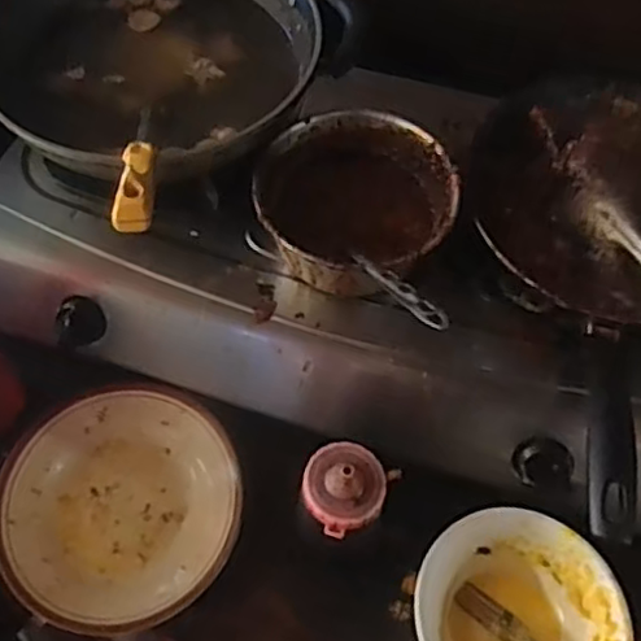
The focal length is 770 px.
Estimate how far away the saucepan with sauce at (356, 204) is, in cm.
67.3
